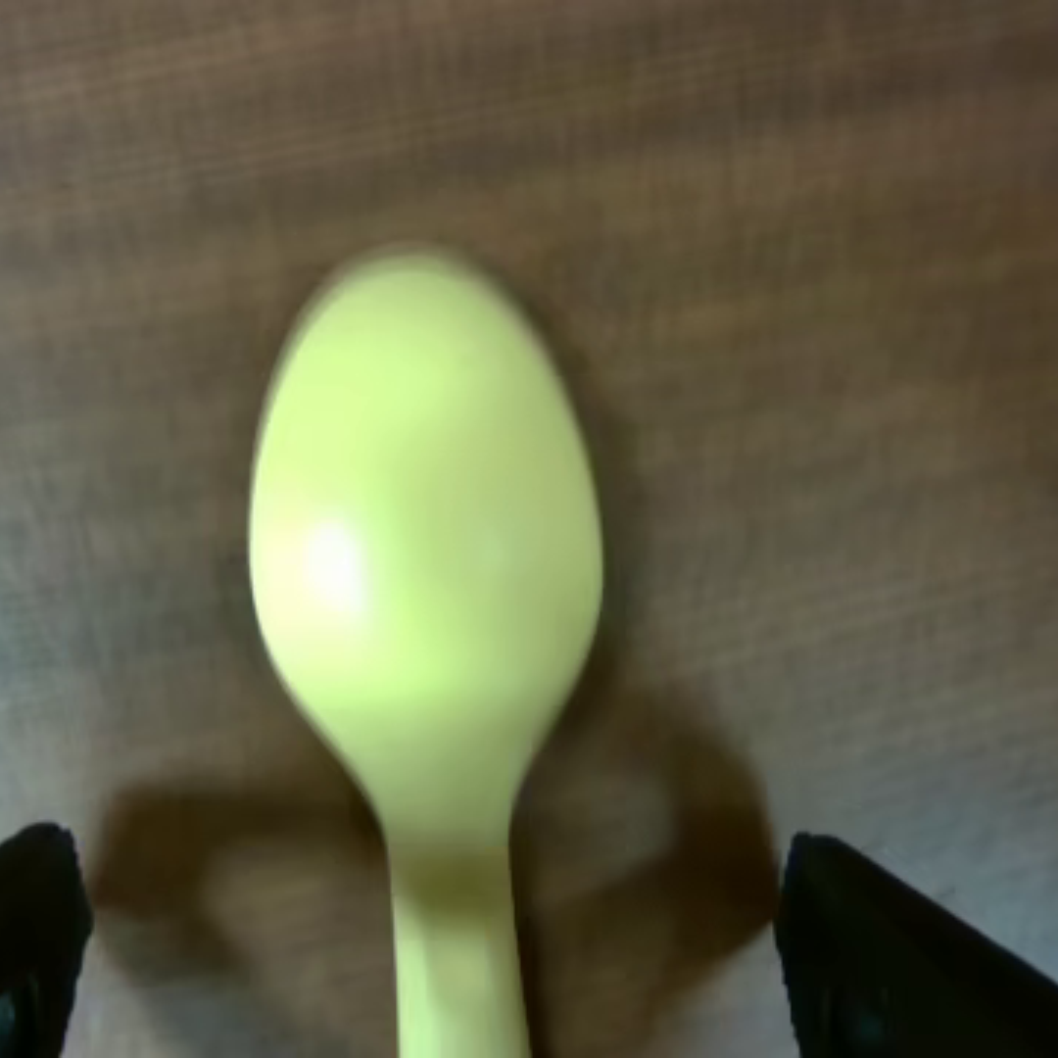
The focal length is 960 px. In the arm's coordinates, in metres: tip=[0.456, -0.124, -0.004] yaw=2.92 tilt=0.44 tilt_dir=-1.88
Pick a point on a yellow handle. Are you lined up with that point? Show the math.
Yellow handle: pixel (454, 915)
Where the gripper would land: (426, 871)
Offset right in the image ≈ 0.002 m
Offset up in the image ≈ -0.005 m
Image right, in the arm's axes = (cos(yaw), sin(yaw)) = (cos(2.92), sin(2.92)) = (-0.976, 0.220)
Image up, in the arm's axes = (-sin(yaw), cos(yaw)) = (-0.220, -0.976)
Move = offset right × image right + offset up × image up = 0.002 × (-0.976, 0.220) + (-0.005) × (-0.220, -0.976) = (-0.001, 0.005) m
New position = tip + move = (0.456, -0.124) + (-0.001, 0.005) = (0.455, -0.119) m
Length of the move = √((-0.001)² + 0.005²) = 0.005 m
Lined up (within 0.02 m)? 0.005 < 0.02, so yes
